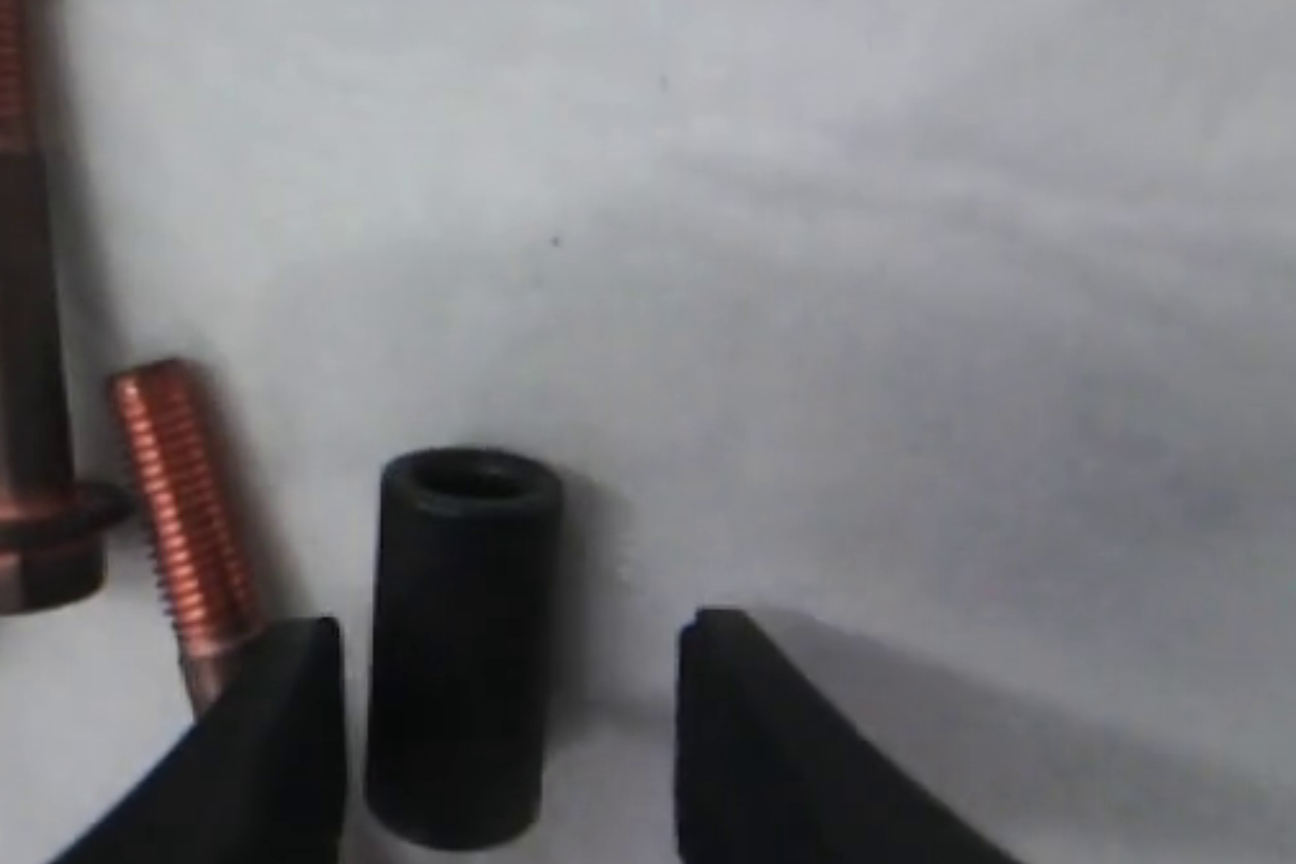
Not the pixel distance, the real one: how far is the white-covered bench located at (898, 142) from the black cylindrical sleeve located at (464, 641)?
6 centimetres.
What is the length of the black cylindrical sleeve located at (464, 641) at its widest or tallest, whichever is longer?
4 centimetres.
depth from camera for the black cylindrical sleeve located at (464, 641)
11 centimetres.
